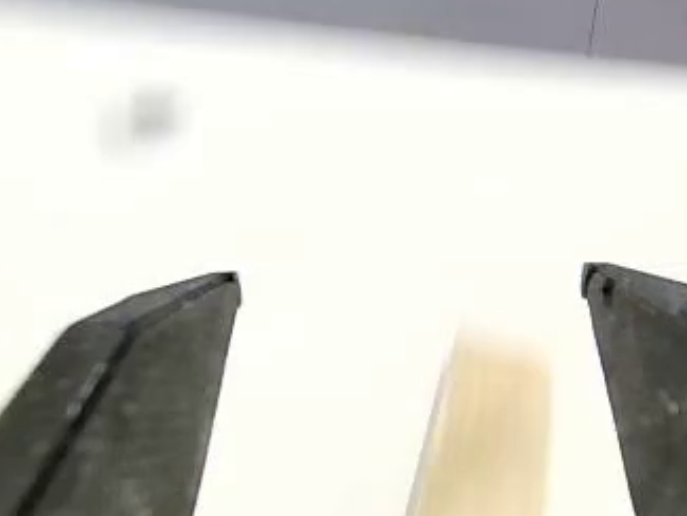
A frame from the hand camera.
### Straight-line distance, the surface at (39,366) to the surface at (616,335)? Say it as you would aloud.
seven centimetres

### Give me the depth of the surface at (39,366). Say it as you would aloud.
seven centimetres

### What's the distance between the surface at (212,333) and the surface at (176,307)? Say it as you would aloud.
one centimetre

